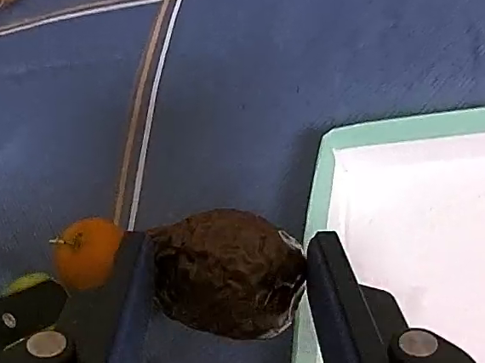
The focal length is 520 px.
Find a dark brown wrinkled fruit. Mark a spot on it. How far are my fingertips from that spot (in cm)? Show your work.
Where the fingertips would meet: pixel (229, 255), depth ≈ 12.9 cm
Dark brown wrinkled fruit: pixel (229, 278), depth ≈ 11.5 cm
Ahead = object depth − fingertip depth = 11.5 − 12.9 = -1.4 cm
Right of the fingertips ≈ 0.0 cm
Down from the fingertips ≈ 0.1 cm
Total distance = √(ahead² + right² + down²) = √((-1.4)² + 0.0² + 0.1²) = 1.4 cm
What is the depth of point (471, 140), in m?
0.190
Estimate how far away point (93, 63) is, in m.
0.324
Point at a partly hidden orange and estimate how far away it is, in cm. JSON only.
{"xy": [82, 251], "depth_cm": 21.6}
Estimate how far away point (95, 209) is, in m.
0.258
